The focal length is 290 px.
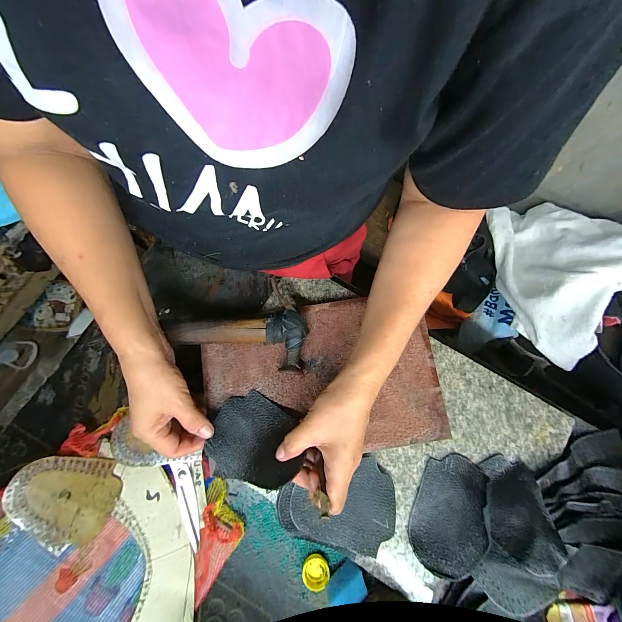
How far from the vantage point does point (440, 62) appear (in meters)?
0.13

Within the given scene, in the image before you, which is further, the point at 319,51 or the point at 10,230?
the point at 10,230

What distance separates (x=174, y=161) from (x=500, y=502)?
45.2 cm

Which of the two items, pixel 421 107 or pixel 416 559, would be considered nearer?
pixel 421 107

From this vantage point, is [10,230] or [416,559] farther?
[10,230]

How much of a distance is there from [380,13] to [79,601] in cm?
52.7

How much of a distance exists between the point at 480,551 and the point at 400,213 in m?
0.37

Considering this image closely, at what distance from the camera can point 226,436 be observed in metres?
0.32

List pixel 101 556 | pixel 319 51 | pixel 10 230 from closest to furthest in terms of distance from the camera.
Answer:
1. pixel 319 51
2. pixel 101 556
3. pixel 10 230

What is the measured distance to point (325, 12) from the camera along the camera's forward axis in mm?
126

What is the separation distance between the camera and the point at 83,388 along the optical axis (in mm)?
381

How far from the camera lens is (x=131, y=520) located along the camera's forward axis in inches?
12.69

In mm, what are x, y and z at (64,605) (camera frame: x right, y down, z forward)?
(-251, 299, 293)

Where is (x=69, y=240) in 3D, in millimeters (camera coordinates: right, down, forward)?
(-219, -64, 261)

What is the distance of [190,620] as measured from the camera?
12.66 inches

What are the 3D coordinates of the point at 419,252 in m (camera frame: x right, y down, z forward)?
(0.106, -0.057, 0.281)

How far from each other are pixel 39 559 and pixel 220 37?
1.595 ft

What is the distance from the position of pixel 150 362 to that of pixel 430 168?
297 millimetres

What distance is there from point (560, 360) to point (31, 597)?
0.78m

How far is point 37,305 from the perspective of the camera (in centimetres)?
84.9

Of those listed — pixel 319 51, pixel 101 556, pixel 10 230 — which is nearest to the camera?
pixel 319 51

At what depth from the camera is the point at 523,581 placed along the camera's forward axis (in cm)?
28.9

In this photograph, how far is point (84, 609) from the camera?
0.29 metres
